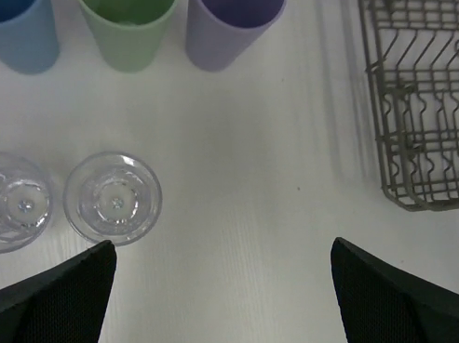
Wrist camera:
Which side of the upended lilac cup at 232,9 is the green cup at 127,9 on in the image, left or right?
left
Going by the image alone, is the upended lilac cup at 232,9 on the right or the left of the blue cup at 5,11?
right
